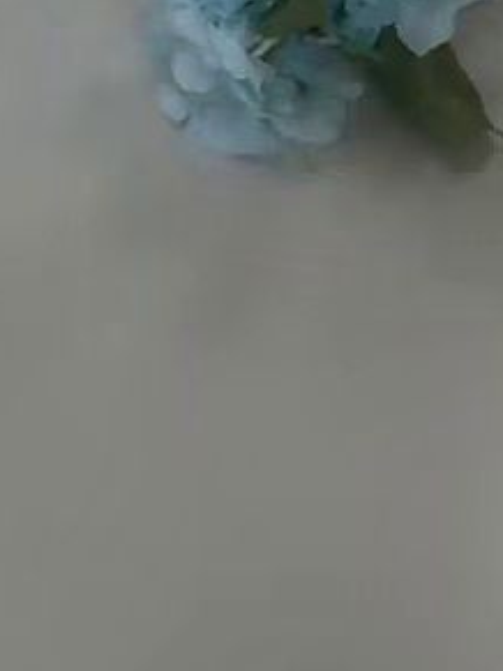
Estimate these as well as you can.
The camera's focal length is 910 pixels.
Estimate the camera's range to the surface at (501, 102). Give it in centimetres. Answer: 56.7 centimetres.
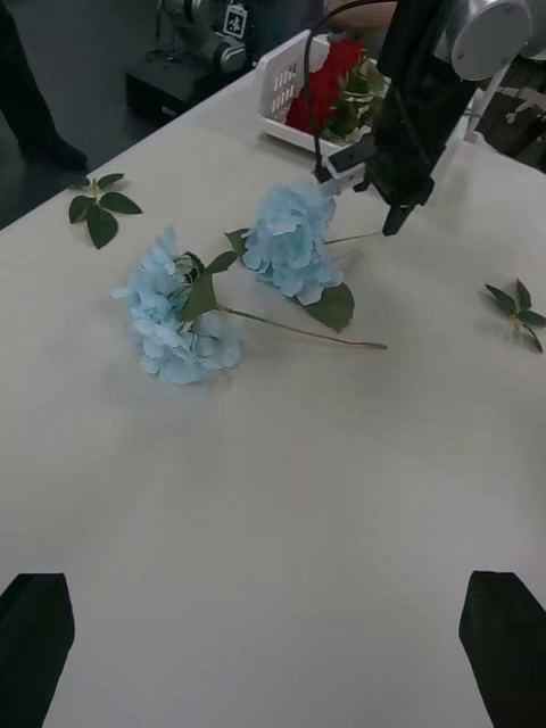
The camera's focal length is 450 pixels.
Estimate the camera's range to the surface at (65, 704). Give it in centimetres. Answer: 29.3 centimetres.
